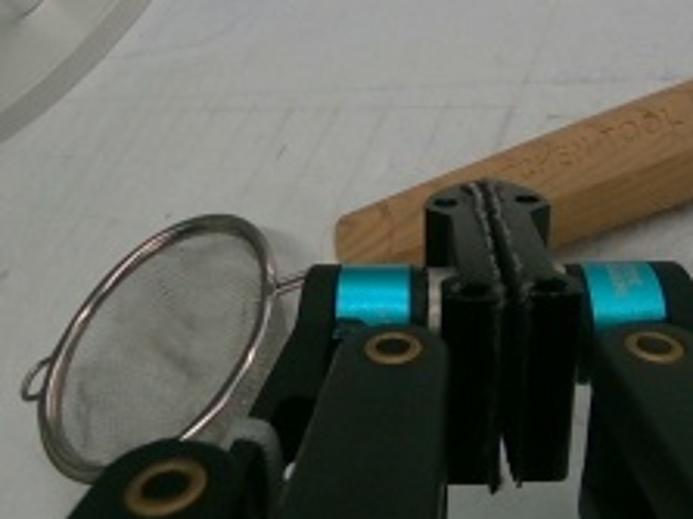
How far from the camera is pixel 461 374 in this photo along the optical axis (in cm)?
7.5

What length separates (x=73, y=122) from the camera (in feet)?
0.98

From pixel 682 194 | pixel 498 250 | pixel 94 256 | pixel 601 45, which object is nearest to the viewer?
pixel 498 250

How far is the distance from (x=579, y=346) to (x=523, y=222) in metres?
0.02

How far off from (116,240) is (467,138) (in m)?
0.13

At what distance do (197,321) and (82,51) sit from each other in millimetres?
191

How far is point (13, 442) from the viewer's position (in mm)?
202

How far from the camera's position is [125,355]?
0.19 m

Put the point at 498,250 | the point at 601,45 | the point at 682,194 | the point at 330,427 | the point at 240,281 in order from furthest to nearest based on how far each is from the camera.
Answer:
1. the point at 240,281
2. the point at 601,45
3. the point at 682,194
4. the point at 498,250
5. the point at 330,427

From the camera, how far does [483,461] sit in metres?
0.08

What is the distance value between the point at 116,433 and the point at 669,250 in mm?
139

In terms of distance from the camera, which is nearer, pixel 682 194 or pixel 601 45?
pixel 682 194

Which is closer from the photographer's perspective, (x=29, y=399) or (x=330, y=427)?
(x=330, y=427)

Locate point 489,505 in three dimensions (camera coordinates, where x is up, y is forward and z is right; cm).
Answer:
(-4.2, 11.7, 2.5)

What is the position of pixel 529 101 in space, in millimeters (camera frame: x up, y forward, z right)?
(38, 157, 44)

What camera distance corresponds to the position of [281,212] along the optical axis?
0.19 metres

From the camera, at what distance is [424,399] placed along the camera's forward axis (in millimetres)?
61

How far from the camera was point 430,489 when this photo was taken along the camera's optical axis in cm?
5.1

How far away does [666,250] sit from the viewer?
12.0cm

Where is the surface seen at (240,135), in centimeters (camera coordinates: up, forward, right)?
(4.0, 22.0, -3.3)

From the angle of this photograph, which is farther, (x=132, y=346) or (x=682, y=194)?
(x=132, y=346)

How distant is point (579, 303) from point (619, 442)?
0.049 ft

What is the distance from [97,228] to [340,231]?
12.9cm
